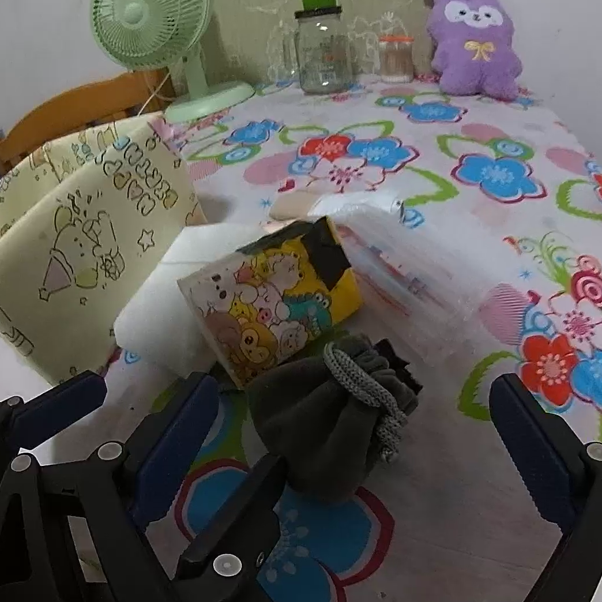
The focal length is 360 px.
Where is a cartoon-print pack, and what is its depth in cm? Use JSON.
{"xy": [275, 299], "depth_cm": 14.6}
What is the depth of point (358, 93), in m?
0.48
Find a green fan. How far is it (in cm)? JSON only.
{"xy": [148, 10], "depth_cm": 33.0}
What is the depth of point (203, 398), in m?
0.10
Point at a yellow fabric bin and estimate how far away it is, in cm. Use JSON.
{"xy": [67, 241], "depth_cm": 13.0}
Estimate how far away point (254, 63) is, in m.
0.59
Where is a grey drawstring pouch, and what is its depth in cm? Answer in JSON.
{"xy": [333, 431], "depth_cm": 10.9}
